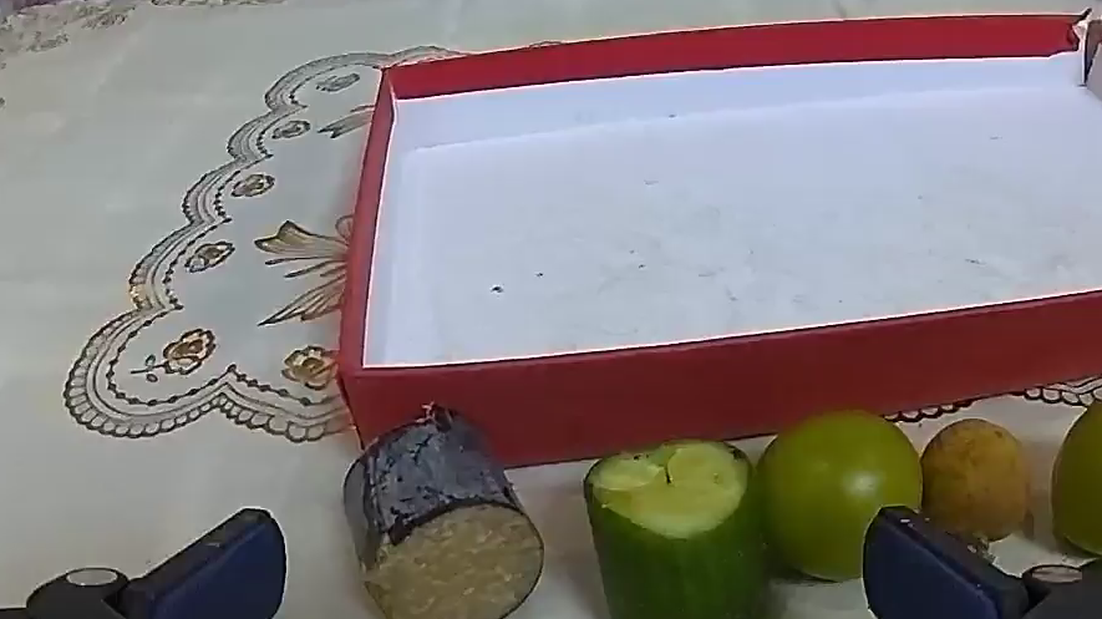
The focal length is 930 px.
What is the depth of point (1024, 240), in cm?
28.4
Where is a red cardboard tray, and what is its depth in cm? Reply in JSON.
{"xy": [719, 234], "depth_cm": 29.5}
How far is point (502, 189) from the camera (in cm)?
32.6
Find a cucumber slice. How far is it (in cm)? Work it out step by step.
Position in the image: (678, 537)
Endpoints: (602, 573), (762, 547)
Size in the image = sqrt((762 - 602)^2 + (573 - 547)^2) = 162 px
True size: about 3.0 cm
Depth = focal length * true size / size in the image = 930 * 3.0 / 162 = 17.2 cm
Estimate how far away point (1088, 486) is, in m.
0.174
